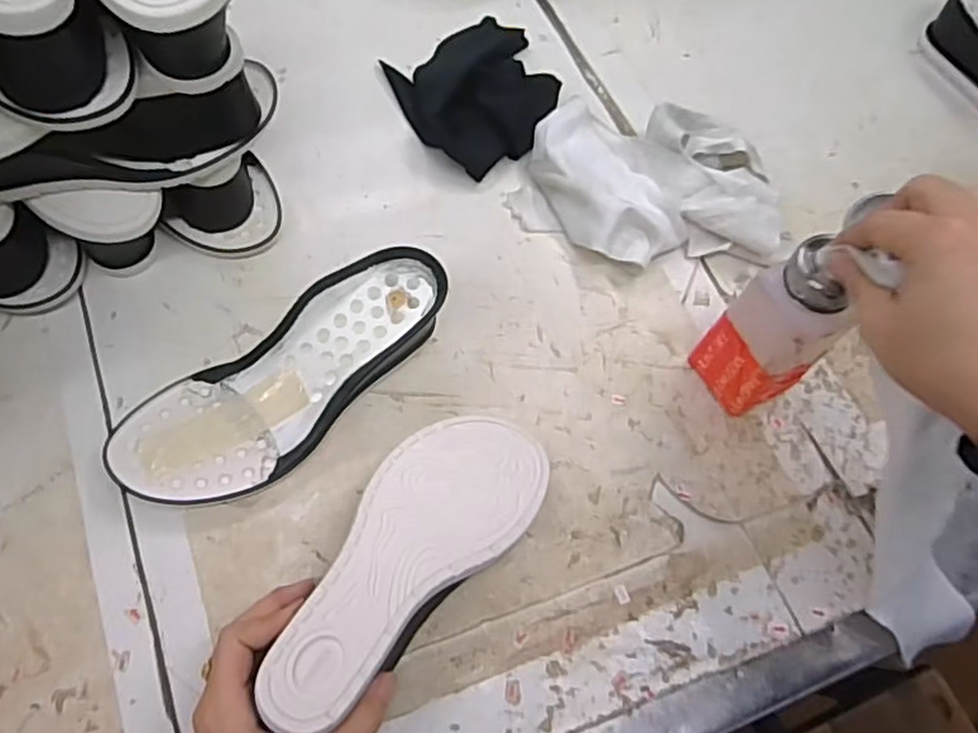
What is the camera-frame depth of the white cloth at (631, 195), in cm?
53.0
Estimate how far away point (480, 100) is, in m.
0.557
